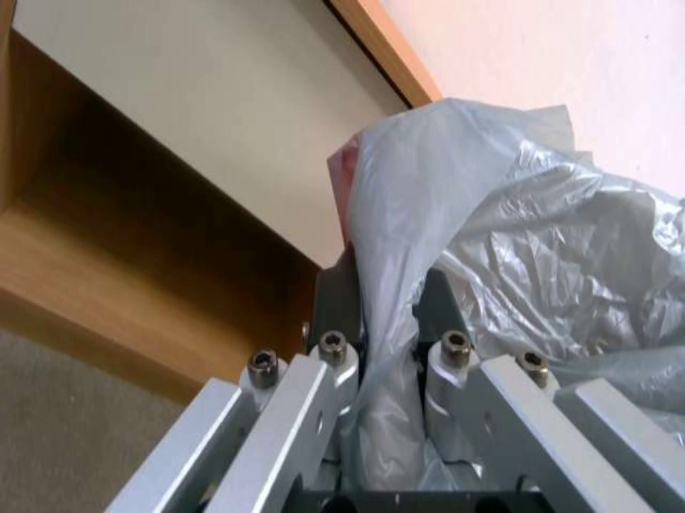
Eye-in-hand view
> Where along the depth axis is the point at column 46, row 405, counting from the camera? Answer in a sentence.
The camera sees the point at column 46, row 405 at a depth of 375 millimeters.
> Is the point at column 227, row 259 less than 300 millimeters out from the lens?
No.
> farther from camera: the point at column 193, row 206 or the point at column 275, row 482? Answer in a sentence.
As for the point at column 193, row 206 and the point at column 275, row 482, the farther away is the point at column 193, row 206.
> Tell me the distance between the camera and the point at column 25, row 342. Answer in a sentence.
Measured from the camera, the point at column 25, row 342 is 387 millimeters away.
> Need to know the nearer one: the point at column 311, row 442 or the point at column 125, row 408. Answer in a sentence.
Between the point at column 311, row 442 and the point at column 125, row 408, the lens is nearest to the point at column 311, row 442.
